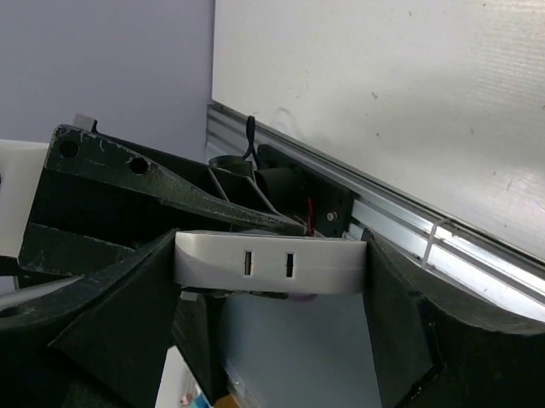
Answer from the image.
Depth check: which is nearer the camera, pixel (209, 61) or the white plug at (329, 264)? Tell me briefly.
The white plug at (329, 264).
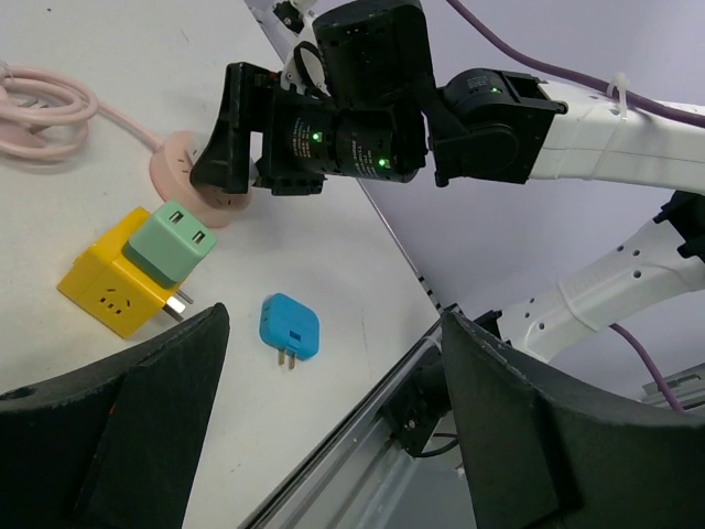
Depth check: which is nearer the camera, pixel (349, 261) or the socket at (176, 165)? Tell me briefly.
The socket at (176, 165).
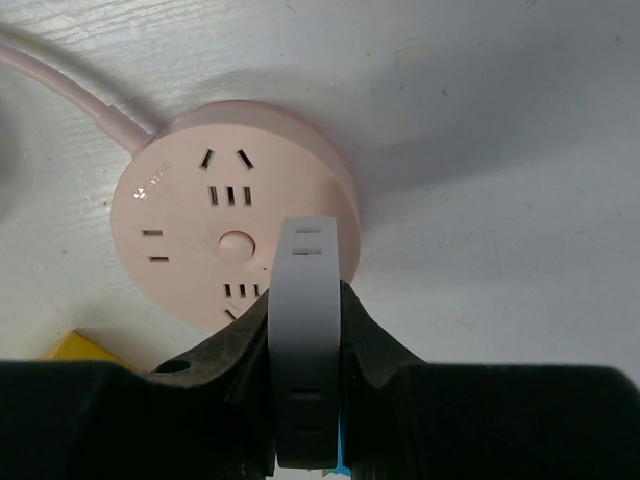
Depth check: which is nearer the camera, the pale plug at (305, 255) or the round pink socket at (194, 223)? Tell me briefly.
The pale plug.
